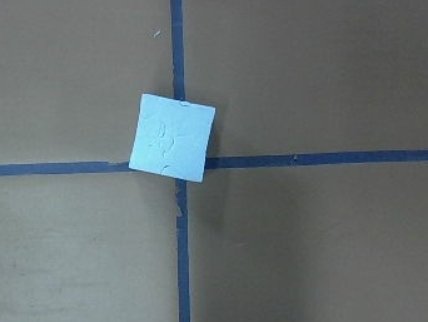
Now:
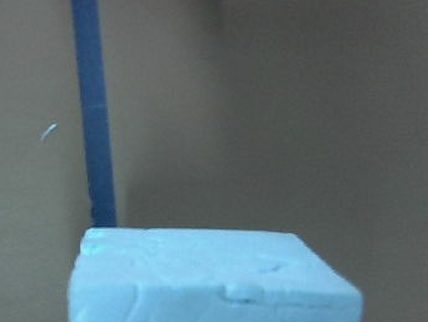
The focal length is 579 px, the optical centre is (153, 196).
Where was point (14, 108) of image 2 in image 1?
[141, 24]
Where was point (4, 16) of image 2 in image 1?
out of view
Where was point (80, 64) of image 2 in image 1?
[172, 5]
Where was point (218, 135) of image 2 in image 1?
[234, 41]
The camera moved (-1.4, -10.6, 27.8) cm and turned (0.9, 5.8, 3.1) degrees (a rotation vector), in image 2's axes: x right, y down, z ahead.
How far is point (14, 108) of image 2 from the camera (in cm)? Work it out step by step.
Same point in image 1: (141, 24)
Lens distortion: small
Corrected for the turn = (141, 24) rotated by (-0.9, -5.8, -3.1) degrees = (73, 35)
Parallax in y = 35 - 108 = -73 px
Pixels from centre = 35 - 196 = -161 px
Depth = (focal length × move down - pixels from centre × move ahead) / parallax = (579 × (-10.6) - (-161) × 27.8) / (-73) = (-6137.4 - (-4475.8)) / (-73) = -1661.6 / (-73) = 22.8 cm
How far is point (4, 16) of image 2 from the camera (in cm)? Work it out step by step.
Same point in image 1: out of view, so can't triangulate
Depth by eye ≈ 22.6 cm
